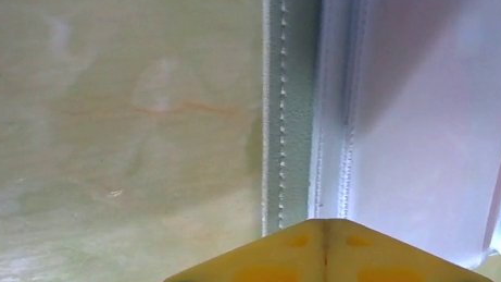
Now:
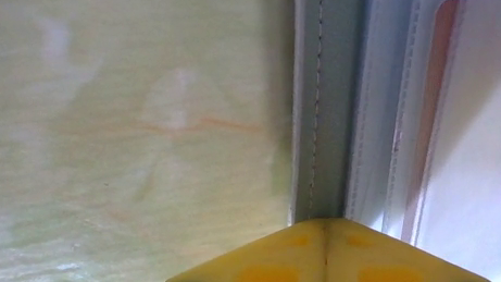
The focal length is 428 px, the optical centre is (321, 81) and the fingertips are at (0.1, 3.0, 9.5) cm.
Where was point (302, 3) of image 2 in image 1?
out of view
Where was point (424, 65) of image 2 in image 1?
[371, 54]
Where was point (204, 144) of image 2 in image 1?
[186, 125]
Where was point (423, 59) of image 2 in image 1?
[370, 48]
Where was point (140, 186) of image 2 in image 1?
[131, 163]
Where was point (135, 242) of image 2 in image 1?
[126, 213]
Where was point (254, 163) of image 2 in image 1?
[230, 144]
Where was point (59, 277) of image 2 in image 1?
[60, 244]
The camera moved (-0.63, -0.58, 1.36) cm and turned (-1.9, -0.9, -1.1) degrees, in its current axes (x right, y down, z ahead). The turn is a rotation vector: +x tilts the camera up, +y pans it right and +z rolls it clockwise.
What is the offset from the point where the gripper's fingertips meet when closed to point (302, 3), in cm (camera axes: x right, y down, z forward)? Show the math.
Match in image 1: out of view, so can't triangulate
Depth ≈ 7.6 cm
Right of the camera = (x − centre x) × depth ÷ focal length = (302 − 321) × 7.6 ÷ 428 = -0.3 cm
Down from the camera = (y − centre y) × depth ÷ focal length = (3 − 81) × 7.6 ÷ 428 = -1.4 cm
From the fingertips = (right, down, depth) − fingertips = (-0.3, -1.4, 7.6) − (0.1, 3.0, 9.5) = (-0.4, -4.4, -1.9) cm
If I closed now, would that point be between the fingertips? no
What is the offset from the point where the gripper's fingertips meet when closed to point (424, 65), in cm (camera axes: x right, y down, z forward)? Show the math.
Match in image 1: (371, 54)
Lens distortion: small
Corrected for the turn = (371, 54) rotated by (1.9, 0.9, 1.1) degrees = (379, 41)
Parallax in x = 379 − 424 = -45 px
Pixels from centre = 379 − 321 = 58 px
Depth = (focal length × move right − pixels from centre × move ahead) ÷ parallax = (428 × (-0.63) − 58 × 1.36) ÷ (-45) = (-269.64 − 78.88) ÷ (-45) = -348.52 ÷ (-45) = 7.7 cm
Right of the camera = (x − centre x) × depth ÷ focal length = (424 − 321) × 7.7 ÷ 428 = 1.9 cm
Down from the camera = (y − centre y) × depth ÷ focal length = (65 − 81) × 7.7 ÷ 428 = -0.3 cm
From the fingertips = (right, down, depth) − fingertips = (1.9, -0.3, 7.7) − (0.1, 3.0, 9.5) = (1.8, -3.3, -1.8) cm
If I closed now, would that point be between the fingertips? no
